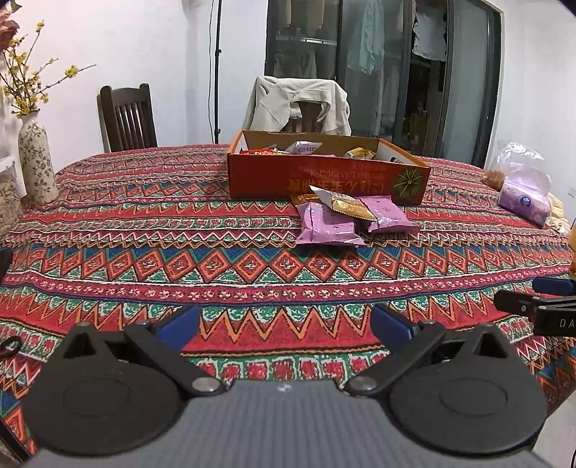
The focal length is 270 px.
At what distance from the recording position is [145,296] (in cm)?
21.5

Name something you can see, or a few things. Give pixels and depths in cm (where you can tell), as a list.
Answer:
- patterned vase (36,166)
- orange cardboard box (324,178): 38.9 cm
- jacket (299,104): 127.1 cm
- clear bag (521,154)
- gold packet (351,205): 31.5 cm

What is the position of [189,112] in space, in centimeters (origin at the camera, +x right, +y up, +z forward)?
(-72.0, 96.3, 177.4)

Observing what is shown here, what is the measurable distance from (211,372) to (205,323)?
46 mm

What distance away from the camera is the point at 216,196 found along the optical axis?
406 mm

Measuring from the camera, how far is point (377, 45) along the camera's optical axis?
2015mm

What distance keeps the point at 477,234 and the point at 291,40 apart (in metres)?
2.44

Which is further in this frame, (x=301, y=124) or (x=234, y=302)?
(x=301, y=124)

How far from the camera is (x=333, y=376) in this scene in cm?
16.4

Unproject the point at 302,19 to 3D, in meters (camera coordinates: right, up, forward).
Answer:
(0.154, 2.012, 1.844)

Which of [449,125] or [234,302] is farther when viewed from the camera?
[449,125]

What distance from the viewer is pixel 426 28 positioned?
2.00m

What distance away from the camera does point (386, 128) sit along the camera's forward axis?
2.47 metres

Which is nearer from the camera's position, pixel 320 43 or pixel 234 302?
pixel 234 302

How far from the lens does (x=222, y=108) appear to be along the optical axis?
69.23 inches

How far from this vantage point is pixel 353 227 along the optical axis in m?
0.30

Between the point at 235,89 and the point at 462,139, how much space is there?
7.121ft

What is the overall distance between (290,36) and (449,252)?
248.8 centimetres
